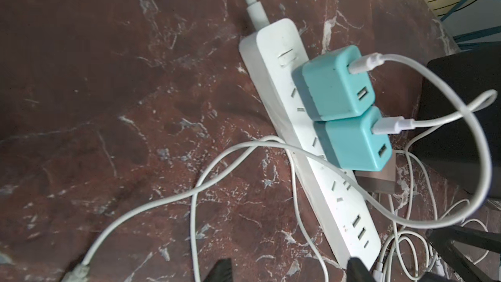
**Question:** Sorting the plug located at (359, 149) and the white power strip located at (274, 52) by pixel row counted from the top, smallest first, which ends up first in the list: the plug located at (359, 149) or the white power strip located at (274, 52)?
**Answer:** the white power strip

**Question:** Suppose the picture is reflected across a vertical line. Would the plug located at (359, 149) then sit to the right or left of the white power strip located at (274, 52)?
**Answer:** left

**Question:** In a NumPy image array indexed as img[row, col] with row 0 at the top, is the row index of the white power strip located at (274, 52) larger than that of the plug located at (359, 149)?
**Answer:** no

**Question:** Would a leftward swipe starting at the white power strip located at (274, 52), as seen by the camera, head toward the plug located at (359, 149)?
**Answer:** no

